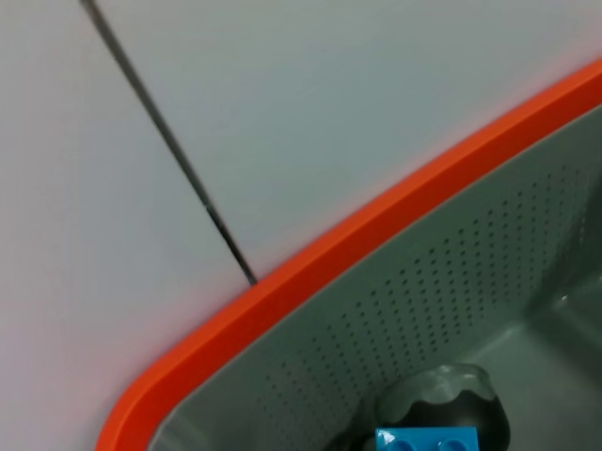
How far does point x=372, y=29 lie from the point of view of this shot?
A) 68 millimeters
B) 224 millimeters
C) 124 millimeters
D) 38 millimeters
B

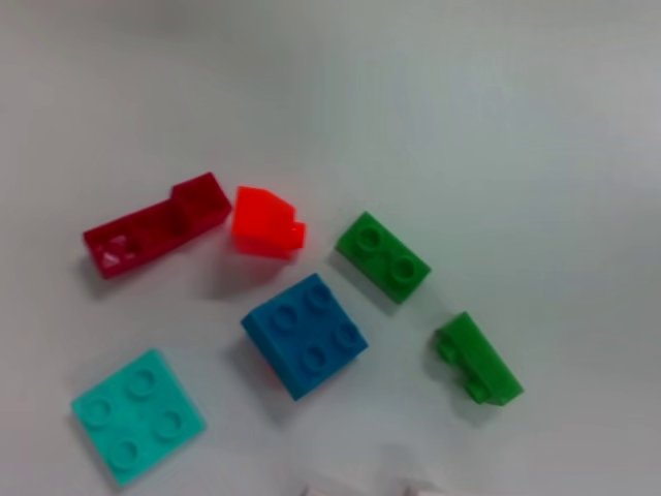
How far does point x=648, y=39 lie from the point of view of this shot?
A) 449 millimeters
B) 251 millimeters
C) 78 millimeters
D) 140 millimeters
B

